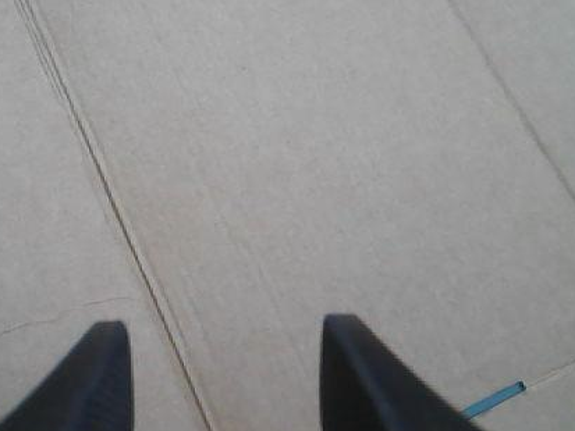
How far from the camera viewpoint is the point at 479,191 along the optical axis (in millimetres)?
293

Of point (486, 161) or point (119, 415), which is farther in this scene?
point (486, 161)

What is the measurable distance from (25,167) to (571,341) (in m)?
0.224

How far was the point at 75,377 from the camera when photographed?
94 millimetres

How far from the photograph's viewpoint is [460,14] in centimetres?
31.5

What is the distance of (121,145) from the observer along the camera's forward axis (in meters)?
0.276

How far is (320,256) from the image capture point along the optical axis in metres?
0.276

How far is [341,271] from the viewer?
0.276 m

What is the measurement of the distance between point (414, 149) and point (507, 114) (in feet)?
0.146

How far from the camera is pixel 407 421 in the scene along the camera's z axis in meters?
0.085

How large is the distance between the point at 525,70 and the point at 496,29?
0.88 inches

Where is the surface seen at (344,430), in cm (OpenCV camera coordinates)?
(0.8, 3.2, 10.5)

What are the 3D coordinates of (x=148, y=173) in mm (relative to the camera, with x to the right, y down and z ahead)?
(-56, -17, 275)

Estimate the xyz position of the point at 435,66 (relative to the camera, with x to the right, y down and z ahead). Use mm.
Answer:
(64, -65, 306)

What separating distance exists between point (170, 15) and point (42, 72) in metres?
0.061

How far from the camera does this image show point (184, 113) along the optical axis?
28.4 centimetres

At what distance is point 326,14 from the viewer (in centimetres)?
30.5

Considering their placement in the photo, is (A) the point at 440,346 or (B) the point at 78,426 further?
(A) the point at 440,346

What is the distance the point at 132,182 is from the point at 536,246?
0.164 metres

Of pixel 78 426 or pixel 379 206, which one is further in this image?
pixel 379 206

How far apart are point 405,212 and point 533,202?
2.10 inches
